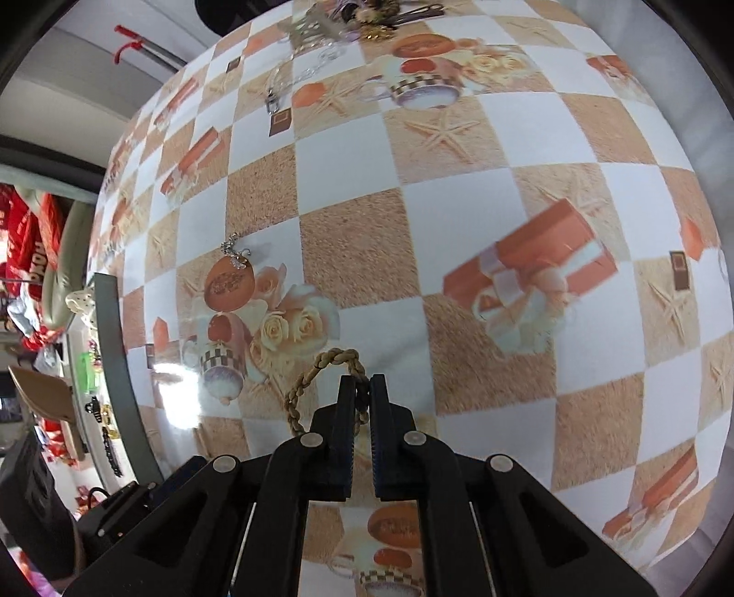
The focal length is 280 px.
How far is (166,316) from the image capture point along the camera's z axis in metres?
0.214

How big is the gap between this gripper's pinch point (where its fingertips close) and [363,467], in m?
0.059

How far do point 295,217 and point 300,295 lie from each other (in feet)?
0.170

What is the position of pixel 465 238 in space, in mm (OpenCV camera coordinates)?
(56, -39, 138)

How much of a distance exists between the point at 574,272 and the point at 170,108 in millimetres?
491

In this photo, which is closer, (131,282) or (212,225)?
(212,225)

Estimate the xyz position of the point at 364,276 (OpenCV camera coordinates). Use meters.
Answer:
(0.003, -0.021, 0.155)

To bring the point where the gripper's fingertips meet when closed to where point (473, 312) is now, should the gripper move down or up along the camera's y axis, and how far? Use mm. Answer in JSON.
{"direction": "up", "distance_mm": 37}

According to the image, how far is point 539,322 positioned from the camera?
0.406ft

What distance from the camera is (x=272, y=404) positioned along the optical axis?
6.75 inches

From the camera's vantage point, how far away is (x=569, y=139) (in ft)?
0.378

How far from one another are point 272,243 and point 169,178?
19.1 centimetres

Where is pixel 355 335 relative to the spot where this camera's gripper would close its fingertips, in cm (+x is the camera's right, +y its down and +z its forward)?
(-0.3, -2.5, 2.6)

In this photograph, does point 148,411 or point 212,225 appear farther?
point 148,411

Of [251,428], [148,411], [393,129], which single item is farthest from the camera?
[148,411]

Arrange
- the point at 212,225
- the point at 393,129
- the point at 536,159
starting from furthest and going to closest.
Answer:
the point at 212,225 > the point at 393,129 > the point at 536,159

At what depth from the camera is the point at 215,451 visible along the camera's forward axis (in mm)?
190

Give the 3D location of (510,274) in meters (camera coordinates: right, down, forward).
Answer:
(0.078, -0.020, 0.130)

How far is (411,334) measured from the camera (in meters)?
0.145

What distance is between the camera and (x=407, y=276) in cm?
14.8

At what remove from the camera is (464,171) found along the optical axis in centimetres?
13.8

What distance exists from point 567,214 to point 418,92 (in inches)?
4.99

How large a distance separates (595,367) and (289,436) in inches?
7.39

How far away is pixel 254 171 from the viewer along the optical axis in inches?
7.35

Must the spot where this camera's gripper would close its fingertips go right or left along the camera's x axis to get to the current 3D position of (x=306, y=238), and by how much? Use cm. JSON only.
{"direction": "left", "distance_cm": 3.4}

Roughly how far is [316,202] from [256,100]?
5.87 inches

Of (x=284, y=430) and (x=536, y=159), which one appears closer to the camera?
(x=536, y=159)
